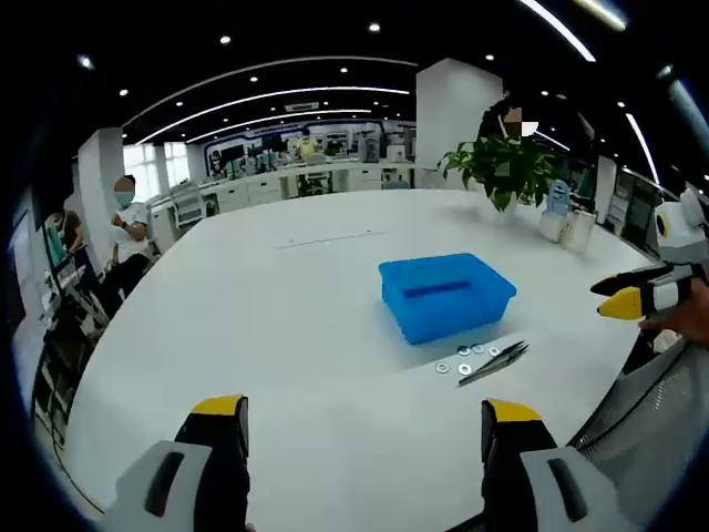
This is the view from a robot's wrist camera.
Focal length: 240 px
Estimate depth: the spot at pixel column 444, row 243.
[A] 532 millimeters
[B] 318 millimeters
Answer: [A] 532 millimeters
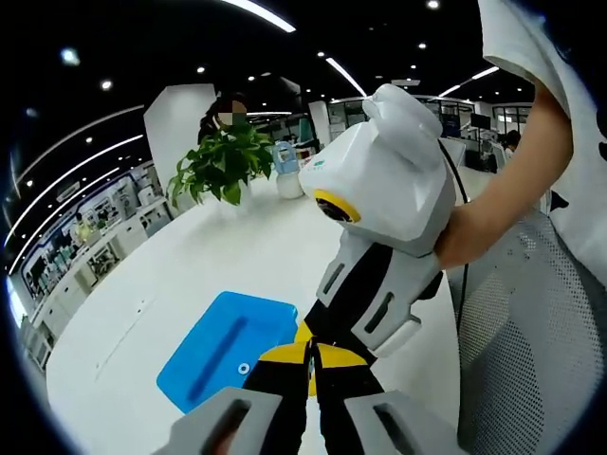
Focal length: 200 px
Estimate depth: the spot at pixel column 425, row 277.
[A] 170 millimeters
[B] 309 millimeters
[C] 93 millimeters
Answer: [C] 93 millimeters
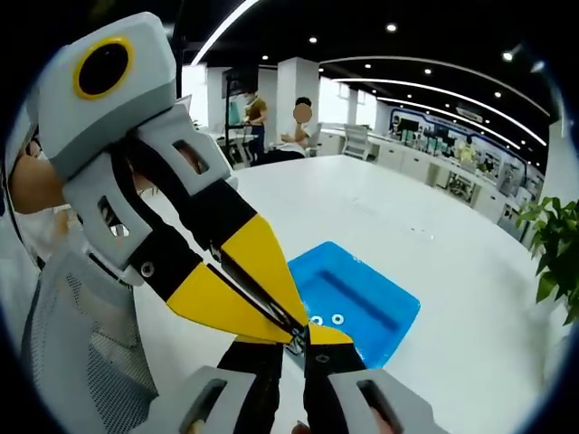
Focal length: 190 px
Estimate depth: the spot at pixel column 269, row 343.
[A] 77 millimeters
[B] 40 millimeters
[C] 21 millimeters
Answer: [A] 77 millimeters
